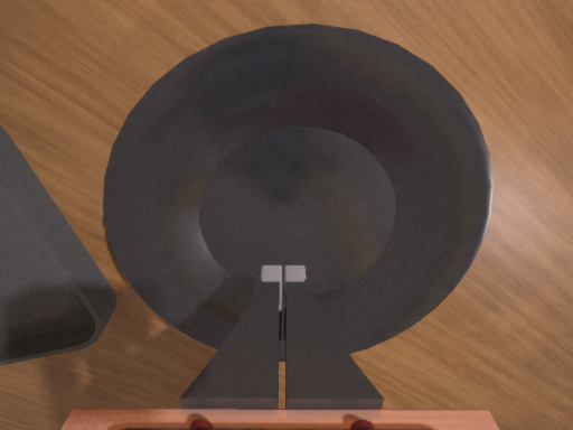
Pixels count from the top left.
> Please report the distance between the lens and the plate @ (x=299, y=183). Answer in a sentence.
In camera coordinates, the plate @ (x=299, y=183) has a depth of 6 inches.
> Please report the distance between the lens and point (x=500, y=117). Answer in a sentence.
In camera coordinates, point (x=500, y=117) has a depth of 5 inches.
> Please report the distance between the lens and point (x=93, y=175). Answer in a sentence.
In camera coordinates, point (x=93, y=175) has a depth of 6 inches.
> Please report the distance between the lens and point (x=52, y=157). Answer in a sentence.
In camera coordinates, point (x=52, y=157) has a depth of 6 inches.
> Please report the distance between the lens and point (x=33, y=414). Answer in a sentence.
In camera coordinates, point (x=33, y=414) has a depth of 9 inches.
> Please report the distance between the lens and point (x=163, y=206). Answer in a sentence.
In camera coordinates, point (x=163, y=206) has a depth of 6 inches.
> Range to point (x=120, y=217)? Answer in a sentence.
From the look of it, point (x=120, y=217) is 5 inches from the camera.
